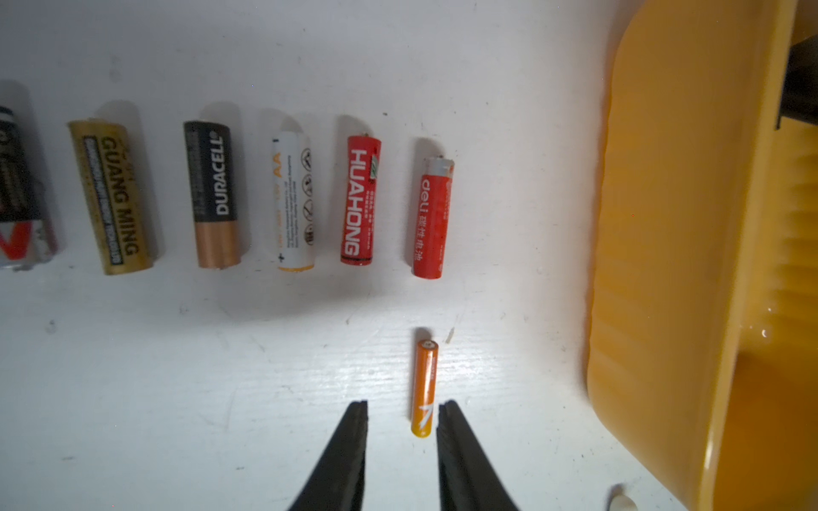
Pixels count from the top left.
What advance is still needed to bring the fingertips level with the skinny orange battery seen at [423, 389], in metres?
0.030
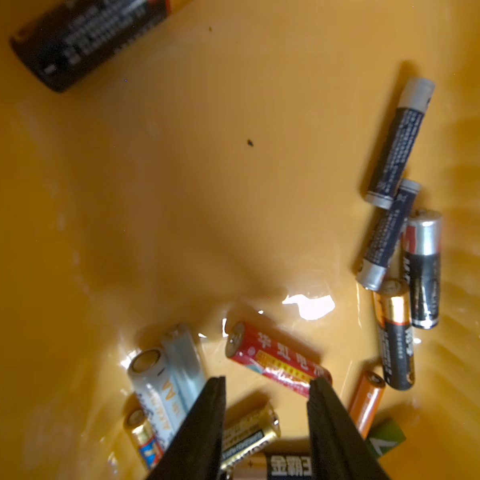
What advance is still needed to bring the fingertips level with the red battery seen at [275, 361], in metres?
0.010
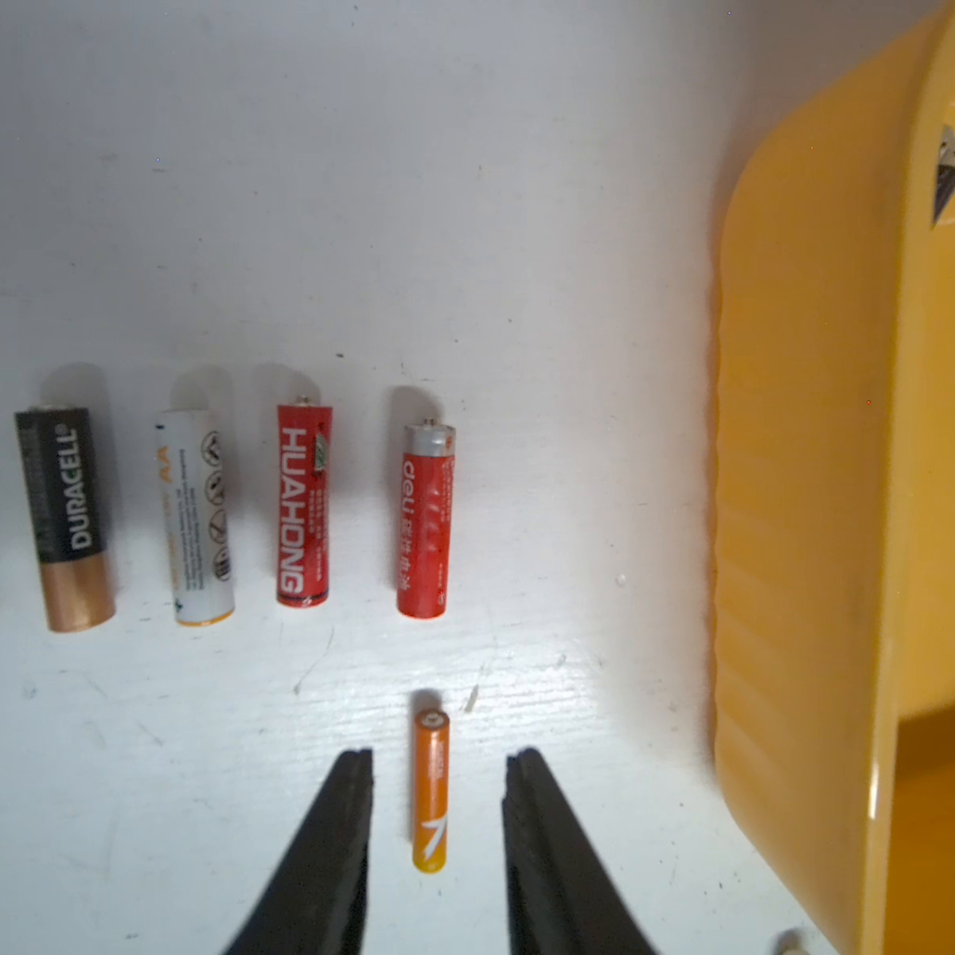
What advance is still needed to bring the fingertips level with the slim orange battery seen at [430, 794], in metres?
0.034
